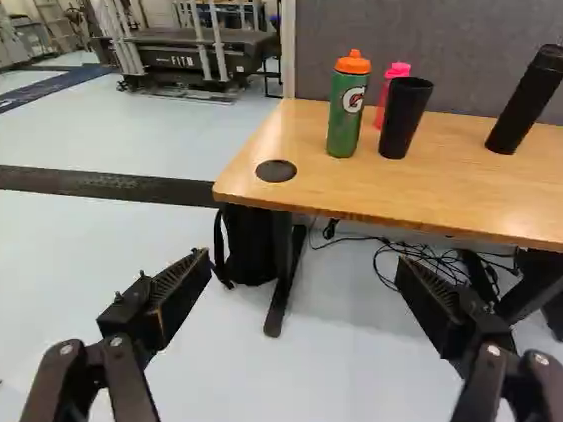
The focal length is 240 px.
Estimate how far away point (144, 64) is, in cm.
270.5
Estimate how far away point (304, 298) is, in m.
1.04
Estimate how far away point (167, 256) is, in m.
1.19
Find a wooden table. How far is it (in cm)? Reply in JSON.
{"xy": [453, 181], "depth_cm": 52.1}
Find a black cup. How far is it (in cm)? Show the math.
Location: (403, 119)
Opposite edges: (397, 158), (413, 77)
Size in the image = √((413 − 397)² + (158 − 77)²) = 83 px
Physical size ≈ 18.4 cm
Distance = focal length × physical size / size in the image = 240 × 18.4 / 83 = 53.2 cm
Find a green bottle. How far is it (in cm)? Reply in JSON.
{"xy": [348, 110], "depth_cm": 50.5}
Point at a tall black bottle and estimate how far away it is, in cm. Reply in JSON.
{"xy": [530, 101], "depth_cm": 54.1}
